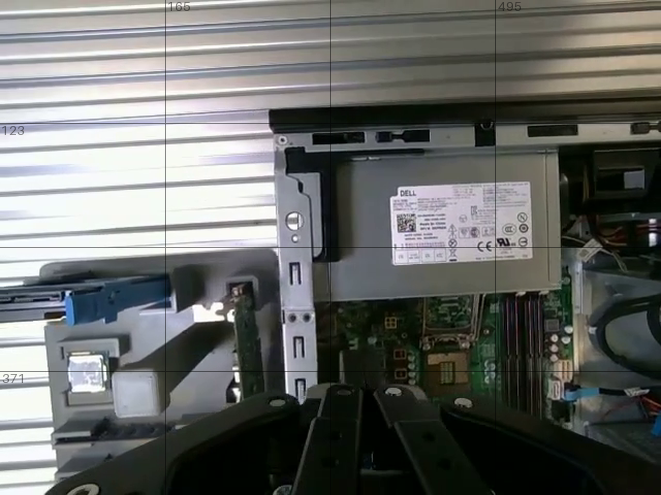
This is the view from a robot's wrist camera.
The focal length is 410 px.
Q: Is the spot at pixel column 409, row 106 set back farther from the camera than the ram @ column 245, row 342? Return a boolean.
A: False
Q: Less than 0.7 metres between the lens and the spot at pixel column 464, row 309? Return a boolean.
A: True
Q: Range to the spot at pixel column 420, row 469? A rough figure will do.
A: About 0.08 metres.
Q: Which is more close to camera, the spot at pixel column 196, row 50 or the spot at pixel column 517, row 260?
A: The spot at pixel column 517, row 260.
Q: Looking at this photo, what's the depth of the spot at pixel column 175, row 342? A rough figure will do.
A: About 0.30 metres.
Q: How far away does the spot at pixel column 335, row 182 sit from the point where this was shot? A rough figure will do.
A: About 0.21 metres.
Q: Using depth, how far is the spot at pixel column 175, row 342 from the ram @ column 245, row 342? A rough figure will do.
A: About 0.05 metres.
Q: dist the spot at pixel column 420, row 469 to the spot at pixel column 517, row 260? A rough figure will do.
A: About 0.18 metres.
